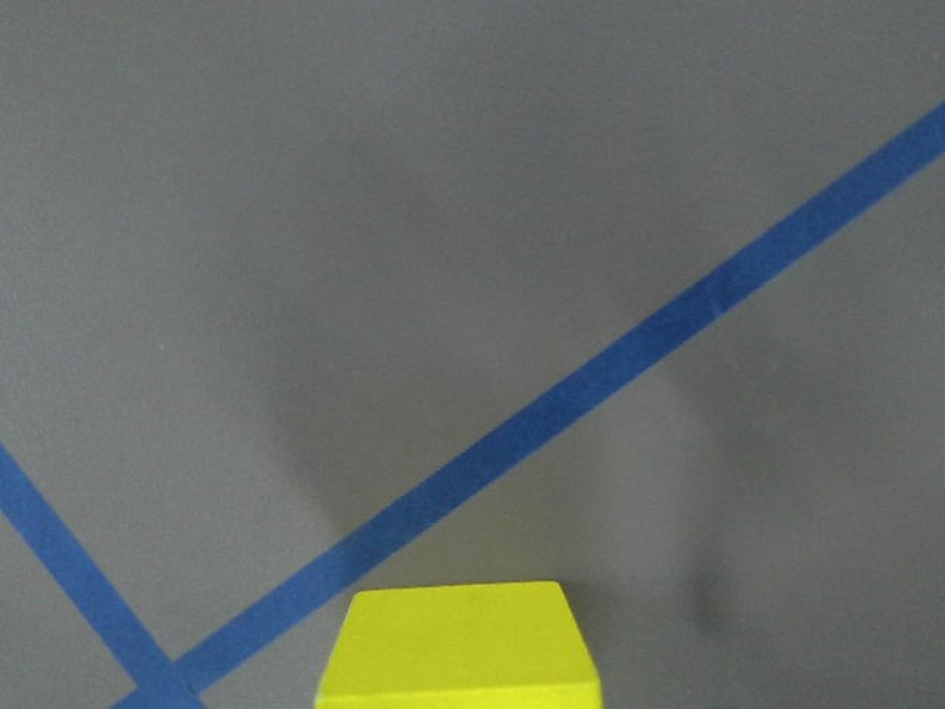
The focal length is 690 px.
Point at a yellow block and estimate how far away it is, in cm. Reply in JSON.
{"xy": [483, 646], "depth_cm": 13.6}
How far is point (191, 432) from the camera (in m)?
0.164
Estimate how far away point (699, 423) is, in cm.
16.6
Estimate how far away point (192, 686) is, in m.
0.168
